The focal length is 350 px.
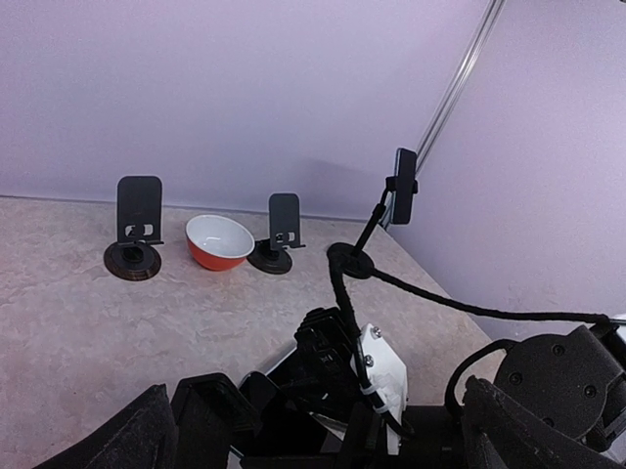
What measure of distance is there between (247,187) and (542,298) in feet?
2.443

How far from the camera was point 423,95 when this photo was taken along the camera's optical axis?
0.857 metres

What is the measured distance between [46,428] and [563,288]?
0.948m

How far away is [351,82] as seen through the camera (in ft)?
2.390

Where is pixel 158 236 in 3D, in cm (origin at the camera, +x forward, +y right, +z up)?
(47.4, -22.8, -0.2)

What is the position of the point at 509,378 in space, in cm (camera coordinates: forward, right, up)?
(12.8, 8.7, -6.4)

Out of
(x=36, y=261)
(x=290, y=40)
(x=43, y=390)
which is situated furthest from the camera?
(x=290, y=40)

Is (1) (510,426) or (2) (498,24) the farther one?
(2) (498,24)

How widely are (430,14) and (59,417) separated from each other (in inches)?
40.32

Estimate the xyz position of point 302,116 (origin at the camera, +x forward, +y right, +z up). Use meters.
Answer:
(0.722, -0.025, 0.258)

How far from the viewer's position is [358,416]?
7.32 inches

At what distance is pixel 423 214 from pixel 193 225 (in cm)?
69.1

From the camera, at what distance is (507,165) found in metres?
0.782

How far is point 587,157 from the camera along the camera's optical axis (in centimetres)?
60.8

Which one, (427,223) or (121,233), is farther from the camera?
(427,223)

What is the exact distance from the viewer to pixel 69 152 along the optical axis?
505 millimetres

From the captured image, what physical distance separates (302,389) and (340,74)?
2.147 feet

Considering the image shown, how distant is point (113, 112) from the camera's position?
1.681 feet

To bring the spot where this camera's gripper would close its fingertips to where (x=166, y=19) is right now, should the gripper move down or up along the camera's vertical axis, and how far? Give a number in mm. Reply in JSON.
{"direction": "up", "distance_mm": 413}

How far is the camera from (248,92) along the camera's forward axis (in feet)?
2.059

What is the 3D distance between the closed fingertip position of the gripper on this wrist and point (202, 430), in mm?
60

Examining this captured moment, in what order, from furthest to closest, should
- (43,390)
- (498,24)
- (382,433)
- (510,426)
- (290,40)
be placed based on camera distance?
(498,24), (290,40), (43,390), (382,433), (510,426)

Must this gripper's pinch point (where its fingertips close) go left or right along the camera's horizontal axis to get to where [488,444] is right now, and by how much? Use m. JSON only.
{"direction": "right", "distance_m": 0.048}

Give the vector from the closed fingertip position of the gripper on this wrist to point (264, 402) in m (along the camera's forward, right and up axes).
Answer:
(0.151, -0.040, -0.079)

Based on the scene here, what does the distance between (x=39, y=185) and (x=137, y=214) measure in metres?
0.281

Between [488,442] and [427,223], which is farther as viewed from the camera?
[427,223]

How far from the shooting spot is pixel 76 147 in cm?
50.7
